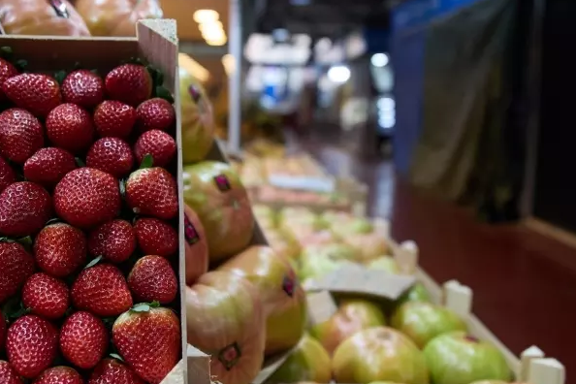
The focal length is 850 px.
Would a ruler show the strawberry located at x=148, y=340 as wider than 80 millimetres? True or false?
False
